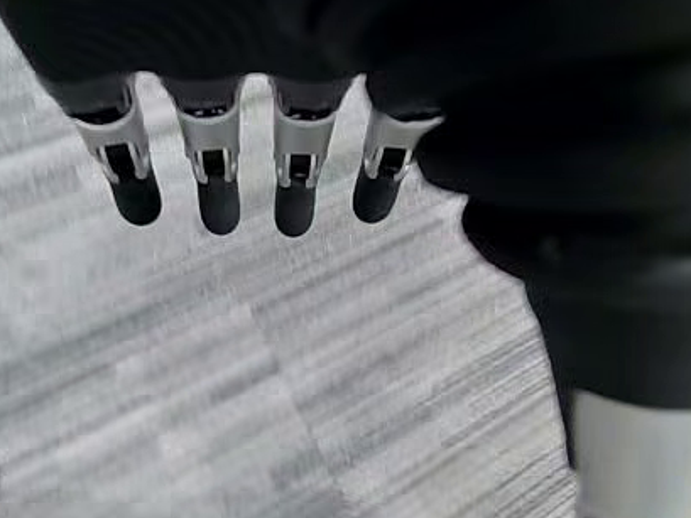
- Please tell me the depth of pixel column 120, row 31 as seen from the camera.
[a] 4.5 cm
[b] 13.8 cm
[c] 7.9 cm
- [c]
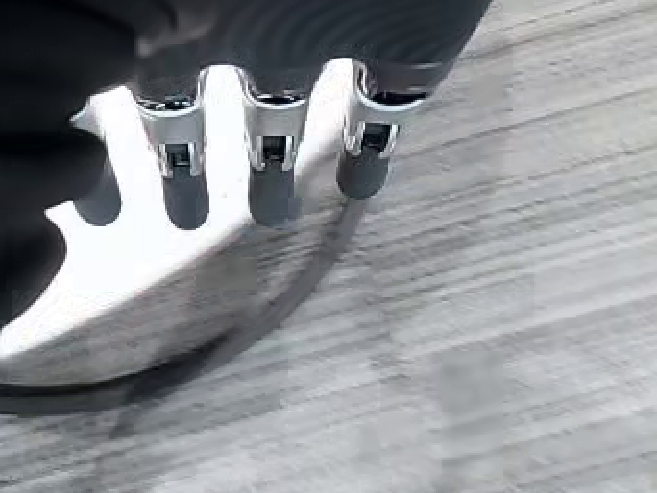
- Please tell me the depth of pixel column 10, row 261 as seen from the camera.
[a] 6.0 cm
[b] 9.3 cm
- [a]
